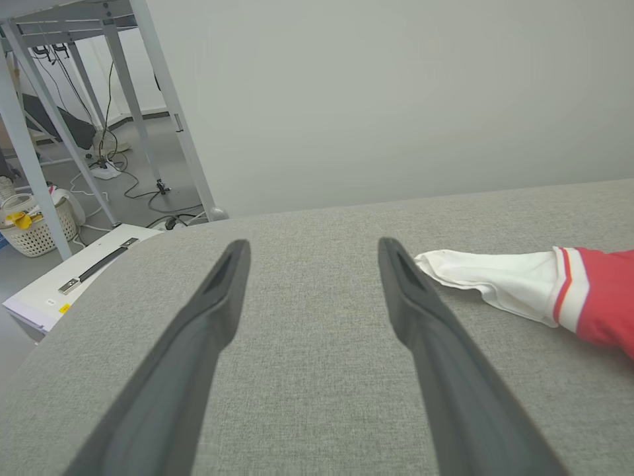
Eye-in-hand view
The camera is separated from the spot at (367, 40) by eighteen inches.
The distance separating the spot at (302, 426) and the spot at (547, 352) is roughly six inches.
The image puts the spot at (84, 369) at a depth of ten inches.
